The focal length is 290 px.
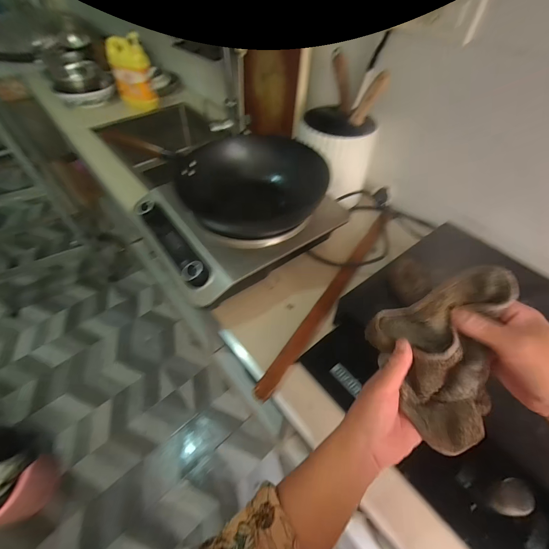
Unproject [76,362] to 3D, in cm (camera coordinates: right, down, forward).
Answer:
(-87.9, 39.0, 127.0)

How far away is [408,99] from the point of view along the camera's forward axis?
1.997 feet

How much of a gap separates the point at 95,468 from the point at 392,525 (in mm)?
1087

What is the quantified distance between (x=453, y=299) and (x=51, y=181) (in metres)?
1.78

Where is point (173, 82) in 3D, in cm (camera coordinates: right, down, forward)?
(-46.3, -87.9, 130.9)

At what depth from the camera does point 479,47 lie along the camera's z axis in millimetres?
495

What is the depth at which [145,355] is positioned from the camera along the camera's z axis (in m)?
1.30

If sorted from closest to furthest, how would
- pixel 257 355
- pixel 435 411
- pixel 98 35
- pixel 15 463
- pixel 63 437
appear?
pixel 435 411 → pixel 257 355 → pixel 15 463 → pixel 63 437 → pixel 98 35

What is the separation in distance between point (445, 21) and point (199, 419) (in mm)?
1375

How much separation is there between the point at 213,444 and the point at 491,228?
1.16 meters

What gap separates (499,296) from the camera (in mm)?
249

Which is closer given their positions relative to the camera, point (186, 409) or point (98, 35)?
point (186, 409)

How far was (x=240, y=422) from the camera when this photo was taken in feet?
3.78

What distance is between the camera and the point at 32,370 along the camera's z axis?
1.19m

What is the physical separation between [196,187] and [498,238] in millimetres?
672

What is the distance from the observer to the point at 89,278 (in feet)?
5.04

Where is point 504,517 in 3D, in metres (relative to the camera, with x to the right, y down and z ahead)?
(0.295, 0.312, 0.368)

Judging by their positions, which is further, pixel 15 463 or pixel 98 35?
pixel 98 35

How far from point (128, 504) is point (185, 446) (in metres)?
0.24

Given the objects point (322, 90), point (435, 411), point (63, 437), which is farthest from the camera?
point (63, 437)

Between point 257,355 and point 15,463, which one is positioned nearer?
point 257,355

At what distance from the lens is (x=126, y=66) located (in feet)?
3.40

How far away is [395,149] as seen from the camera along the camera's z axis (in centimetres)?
67.8
